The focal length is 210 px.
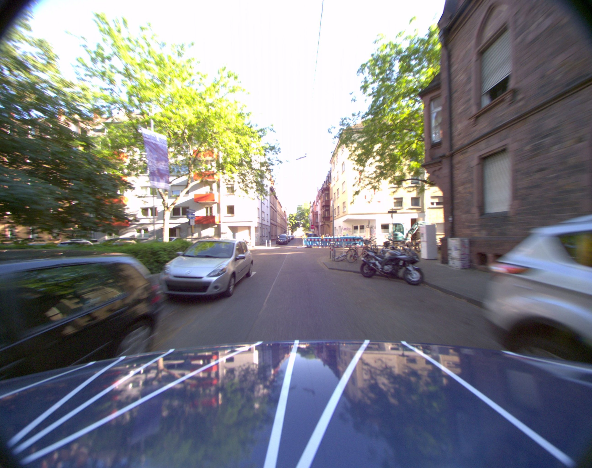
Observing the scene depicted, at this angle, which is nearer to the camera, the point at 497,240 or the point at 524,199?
the point at 524,199

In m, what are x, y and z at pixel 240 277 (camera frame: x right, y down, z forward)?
(-1.71, 1.23, 6.24)

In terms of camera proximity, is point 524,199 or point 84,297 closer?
point 84,297

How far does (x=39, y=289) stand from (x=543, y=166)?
9.43m

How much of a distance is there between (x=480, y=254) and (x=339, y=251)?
1144 centimetres

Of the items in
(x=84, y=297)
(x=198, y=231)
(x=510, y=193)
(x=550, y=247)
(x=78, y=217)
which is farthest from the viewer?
(x=198, y=231)

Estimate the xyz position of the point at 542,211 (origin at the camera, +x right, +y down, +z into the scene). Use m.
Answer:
(6.38, -0.65, 5.40)

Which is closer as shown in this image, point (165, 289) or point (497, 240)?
point (165, 289)

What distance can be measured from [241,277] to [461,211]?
28.1 ft

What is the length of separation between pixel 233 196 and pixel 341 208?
15237mm

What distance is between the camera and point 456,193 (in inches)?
325

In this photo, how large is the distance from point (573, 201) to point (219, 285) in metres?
8.41

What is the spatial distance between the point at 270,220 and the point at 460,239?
36.4m

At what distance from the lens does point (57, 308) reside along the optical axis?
6.71 ft

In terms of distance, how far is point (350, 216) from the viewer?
26.2m

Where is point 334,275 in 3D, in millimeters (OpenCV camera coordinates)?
(1493, 1566, 8307)

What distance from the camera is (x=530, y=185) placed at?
568 cm

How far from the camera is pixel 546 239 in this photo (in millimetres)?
5306

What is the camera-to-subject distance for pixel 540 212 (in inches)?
214

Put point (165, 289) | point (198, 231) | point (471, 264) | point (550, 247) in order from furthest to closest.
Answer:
point (198, 231) → point (471, 264) → point (165, 289) → point (550, 247)

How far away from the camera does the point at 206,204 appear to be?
26924 millimetres

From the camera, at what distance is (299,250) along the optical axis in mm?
20245

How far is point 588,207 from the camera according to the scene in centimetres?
454
